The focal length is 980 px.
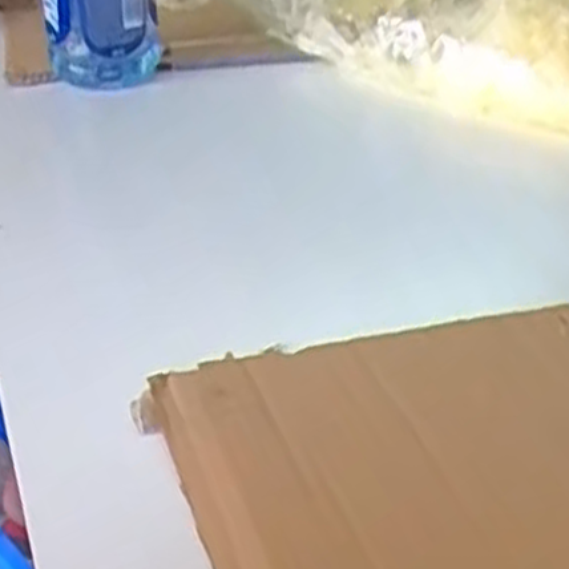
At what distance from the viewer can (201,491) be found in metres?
0.38

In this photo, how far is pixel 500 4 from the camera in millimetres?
716

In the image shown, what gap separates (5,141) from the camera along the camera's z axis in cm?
74.3

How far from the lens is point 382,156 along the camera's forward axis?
2.657 feet

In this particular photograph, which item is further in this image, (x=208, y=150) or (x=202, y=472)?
(x=208, y=150)

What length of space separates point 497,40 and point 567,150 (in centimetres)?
8.9

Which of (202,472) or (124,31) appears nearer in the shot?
(202,472)

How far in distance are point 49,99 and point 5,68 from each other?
0.267ft

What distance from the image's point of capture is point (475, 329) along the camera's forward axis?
481mm

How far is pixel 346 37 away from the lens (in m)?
0.80

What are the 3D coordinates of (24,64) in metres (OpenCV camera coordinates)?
(-0.220, -0.185, 0.832)

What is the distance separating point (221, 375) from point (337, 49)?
432 millimetres

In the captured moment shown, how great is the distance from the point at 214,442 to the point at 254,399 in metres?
0.03

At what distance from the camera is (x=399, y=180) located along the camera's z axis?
80.8 cm

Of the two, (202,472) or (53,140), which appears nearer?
(202,472)

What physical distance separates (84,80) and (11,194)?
10.6 cm

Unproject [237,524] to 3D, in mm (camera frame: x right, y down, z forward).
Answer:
(-18, 90, 363)

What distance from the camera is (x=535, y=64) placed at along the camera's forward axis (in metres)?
0.69

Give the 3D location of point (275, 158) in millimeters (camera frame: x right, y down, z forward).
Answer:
(-8, -104, 837)

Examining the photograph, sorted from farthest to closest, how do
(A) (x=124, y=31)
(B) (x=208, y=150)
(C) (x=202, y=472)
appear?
(B) (x=208, y=150), (A) (x=124, y=31), (C) (x=202, y=472)

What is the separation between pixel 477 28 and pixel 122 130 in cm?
27.9

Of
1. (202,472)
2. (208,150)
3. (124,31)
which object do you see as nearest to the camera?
(202,472)

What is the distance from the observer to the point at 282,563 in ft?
1.13
